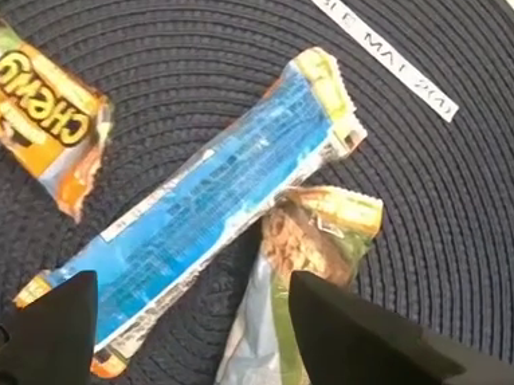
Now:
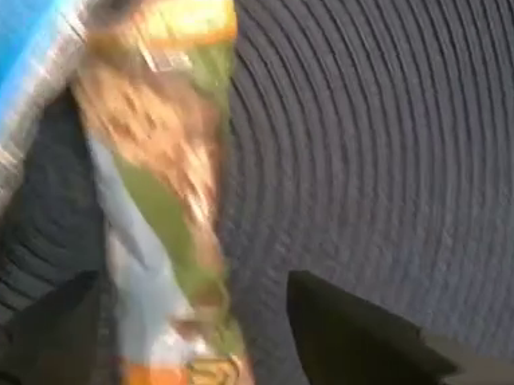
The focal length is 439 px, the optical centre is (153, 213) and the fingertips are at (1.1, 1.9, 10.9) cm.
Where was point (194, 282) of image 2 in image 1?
[293, 381]
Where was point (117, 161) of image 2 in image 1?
[272, 274]
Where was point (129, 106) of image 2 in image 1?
[296, 246]
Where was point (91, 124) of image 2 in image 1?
[266, 247]
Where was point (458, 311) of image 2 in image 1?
out of view
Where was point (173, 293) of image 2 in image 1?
[273, 381]
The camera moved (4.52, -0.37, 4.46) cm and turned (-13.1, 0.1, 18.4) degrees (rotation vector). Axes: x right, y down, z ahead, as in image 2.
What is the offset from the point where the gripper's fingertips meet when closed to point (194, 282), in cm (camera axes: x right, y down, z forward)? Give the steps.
Same point in image 1: (293, 381)
Lens distortion: small
Corrected for the turn = (293, 381) rotated by (13.1, -0.1, -18.4) degrees = (314, 226)
Shift in x = 314 - 194 = 120 px
Pixels from centre = 314 - 153 = 161 px
Depth = (focal length * move right - pixels from centre * move ahead) / shift = (439 * 4.52 - 161 * 4.46) / 120 = (1984.28 - 718.06) / 120 = 1266.22 / 120 = 10.6 cm
Right of the camera = (x - centre x) * depth / focal length = (194 - 153) * 10.6 / 439 = 1.0 cm
Down from the camera = (y - centre y) * depth / focal length = (282 - 213) * 10.6 / 439 = 1.7 cm
Offset = (right, down, depth) - fingertips = (1.0, 1.7, 10.6) - (1.1, 1.9, 10.9) = (-0.1, -0.2, -0.3) cm
Is that point where the fingertips would close? yes
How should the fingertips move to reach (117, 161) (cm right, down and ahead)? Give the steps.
Same point in image 1: (272, 274)
Lens distortion: small
Corrected for the turn = (272, 274) rotated by (13.1, -0.1, -18.4) degrees = (269, 134)
Shift in x = 269 - 117 = 152 px
Pixels from centre = 269 - 153 = 116 px
Depth = (focal length * move right - pixels from centre * move ahead) / shift = (439 * 4.52 - 116 * 4.46) / 152 = (1984.28 - 517.36) / 152 = 1466.92 / 152 = 9.7 cm
Right of the camera = (x - centre x) * depth / focal length = (117 - 153) * 9.7 / 439 = -0.8 cm
Down from the camera = (y - centre y) * depth / focal length = (161 - 213) * 9.7 / 439 = -1.1 cm
Offset = (right, down, depth) - fingertips = (-0.8, -1.1, 9.7) - (1.1, 1.9, 10.9) = (-1.9, -3.0, -1.2) cm
Is that point where the fingertips would close? no
